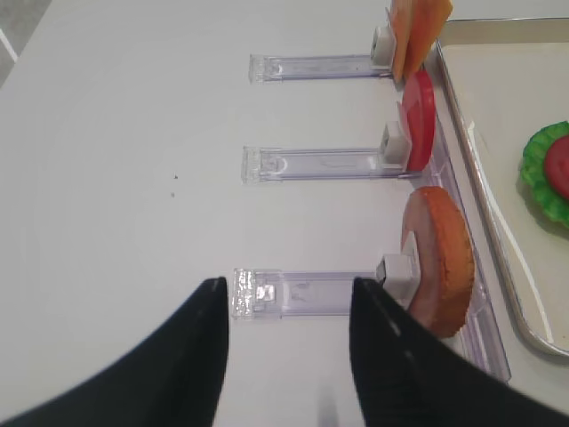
How far do you reckon the surface at <315, 286> is from the tomato slice at <418, 120>? Give it in millimeters. No need to be exact.
Answer: 157
What depth would a depth sensor at the camera report for the tomato slice at <418, 120>? Give it in millimeters. No need to be exact.
Answer: 354
What's the camera's distance to the surface at <65, 410>? Give it in millimeters. No need to be exact.
Answer: 60
What's the distance from my viewpoint to the surface at <315, 286>? Give it in millimeters. No need to be exact.
Answer: 345
I'd like to know the distance between the surface at <522, 209> and the surface at <490, 245>. Give it in millimeters. No need to be exact.
Answer: 48
How far from the camera would you say the surface at <163, 212> is? Give it in millimeters. No need to be exact.
Answer: 401
Quick one: depth of the surface at <226, 119>? Give it in millimeters. No need to be exact.
Answer: 465
